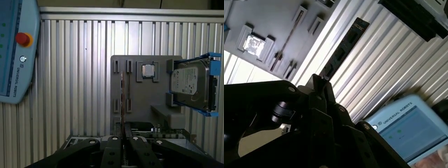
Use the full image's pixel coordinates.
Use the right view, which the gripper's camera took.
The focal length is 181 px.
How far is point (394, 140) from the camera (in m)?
0.468
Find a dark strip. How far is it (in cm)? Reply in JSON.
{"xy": [345, 48], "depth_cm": 14.3}
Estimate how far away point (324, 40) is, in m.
0.371
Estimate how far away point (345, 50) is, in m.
0.143
